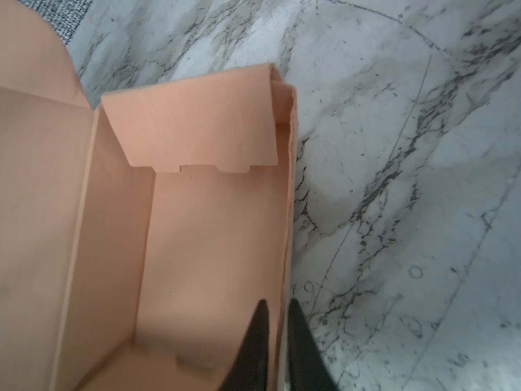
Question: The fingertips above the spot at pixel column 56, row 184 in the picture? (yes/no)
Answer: no

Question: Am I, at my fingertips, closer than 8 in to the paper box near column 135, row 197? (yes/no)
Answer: yes

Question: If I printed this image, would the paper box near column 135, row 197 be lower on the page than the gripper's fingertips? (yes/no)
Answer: no

